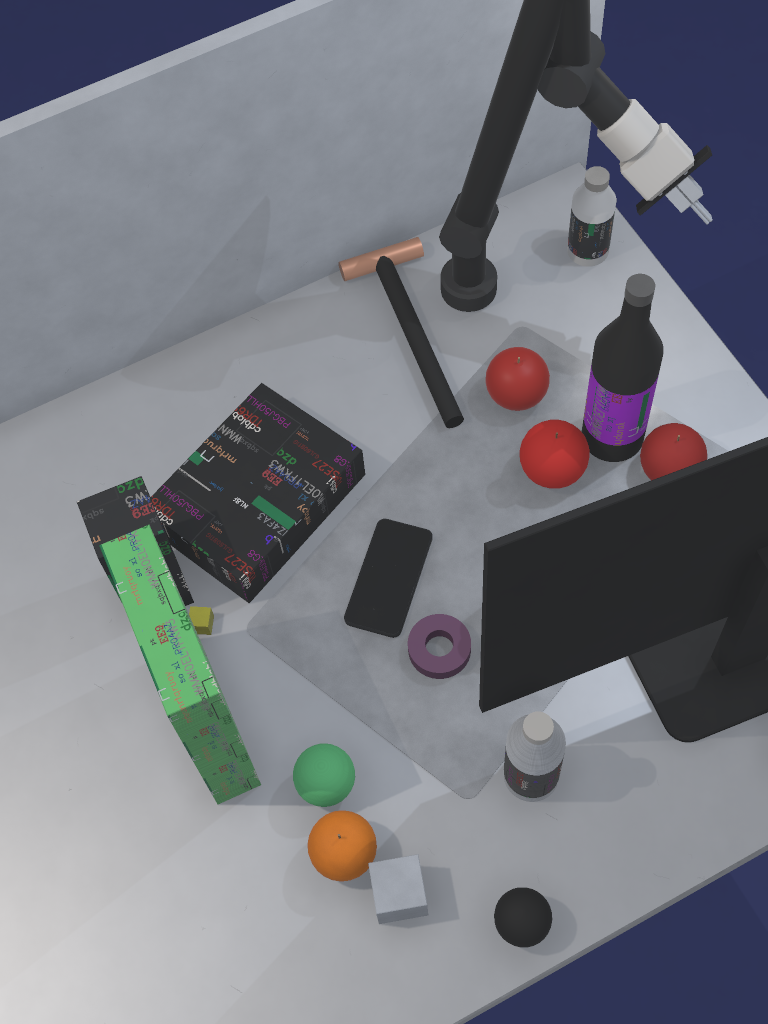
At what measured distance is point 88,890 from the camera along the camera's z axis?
1.465 metres

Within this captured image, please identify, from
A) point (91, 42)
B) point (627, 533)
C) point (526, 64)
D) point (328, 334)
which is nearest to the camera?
point (627, 533)

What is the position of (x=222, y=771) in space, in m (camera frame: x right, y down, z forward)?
(-0.166, 0.267, 1.421)

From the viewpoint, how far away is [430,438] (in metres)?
1.699

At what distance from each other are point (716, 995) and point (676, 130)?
5.675 feet

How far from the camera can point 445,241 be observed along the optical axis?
168.0cm

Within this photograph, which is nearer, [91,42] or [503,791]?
[503,791]

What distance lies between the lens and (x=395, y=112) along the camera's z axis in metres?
1.633

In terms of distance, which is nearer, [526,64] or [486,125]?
[526,64]

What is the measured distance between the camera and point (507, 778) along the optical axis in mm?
1466

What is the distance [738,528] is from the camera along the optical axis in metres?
1.240

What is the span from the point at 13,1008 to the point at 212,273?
0.871 metres

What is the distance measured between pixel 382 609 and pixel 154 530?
0.952 feet

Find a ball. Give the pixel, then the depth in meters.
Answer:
(523, 917), 1.372 meters

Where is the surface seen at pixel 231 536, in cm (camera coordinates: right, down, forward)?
(-17.5, 2.8, 158.3)

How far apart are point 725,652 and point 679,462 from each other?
9.24 inches

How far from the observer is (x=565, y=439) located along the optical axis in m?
1.603

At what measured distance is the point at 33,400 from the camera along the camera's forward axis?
173.8 cm
